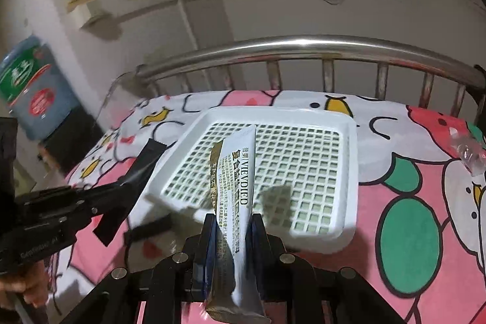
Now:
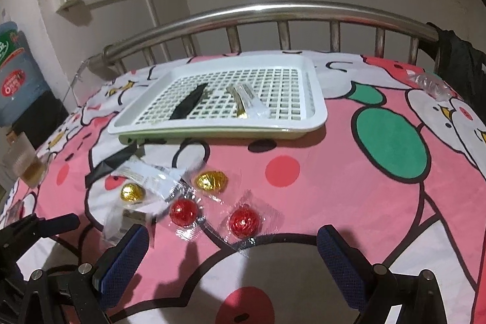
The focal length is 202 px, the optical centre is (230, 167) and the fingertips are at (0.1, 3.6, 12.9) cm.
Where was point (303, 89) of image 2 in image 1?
[341, 173]
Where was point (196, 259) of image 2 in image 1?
out of view
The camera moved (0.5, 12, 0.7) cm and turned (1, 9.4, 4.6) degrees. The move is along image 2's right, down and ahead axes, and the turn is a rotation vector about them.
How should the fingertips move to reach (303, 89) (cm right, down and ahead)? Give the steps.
Match in image 1: (341, 173)
Lens distortion: too large to triangulate
Estimated depth ≈ 27.8 cm
Right of the camera ≈ 11.2 cm
Down from the camera ≈ -11.9 cm
From the fingertips = (right, down, depth) - fingertips = (11.2, -11.9, 27.8) - (0.1, 3.6, 12.9) = (11.1, -15.5, 14.9) cm
Between the fingers? no
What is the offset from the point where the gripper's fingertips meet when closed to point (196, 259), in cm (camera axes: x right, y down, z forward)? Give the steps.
Match in image 1: out of view, so can't triangulate
Estimated depth ≈ 15.2 cm
Right of the camera ≈ -2.8 cm
Down from the camera ≈ 7.5 cm
From the fingertips = (right, down, depth) - fingertips = (-2.8, 7.5, 15.2) - (0.1, 3.6, 12.9) = (-2.9, 3.9, 2.3) cm
Between the fingers? no
